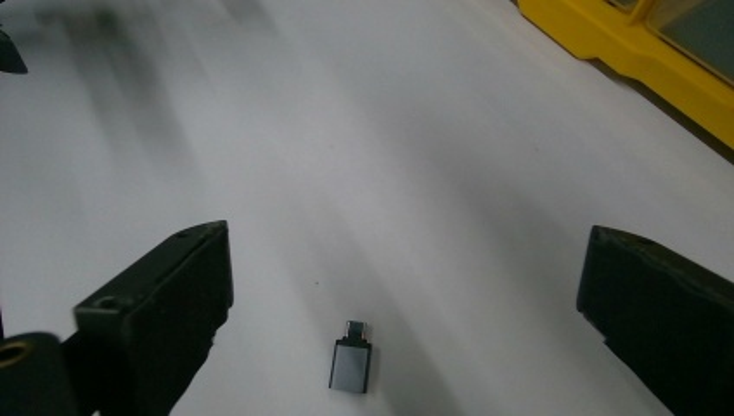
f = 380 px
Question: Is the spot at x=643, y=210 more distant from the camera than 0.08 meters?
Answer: Yes.

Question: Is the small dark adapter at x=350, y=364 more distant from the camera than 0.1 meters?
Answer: Yes.

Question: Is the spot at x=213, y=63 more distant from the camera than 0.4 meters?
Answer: No.

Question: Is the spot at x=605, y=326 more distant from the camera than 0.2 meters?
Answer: No.

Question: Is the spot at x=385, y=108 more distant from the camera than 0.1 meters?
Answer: Yes.

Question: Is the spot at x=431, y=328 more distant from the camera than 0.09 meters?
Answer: Yes.

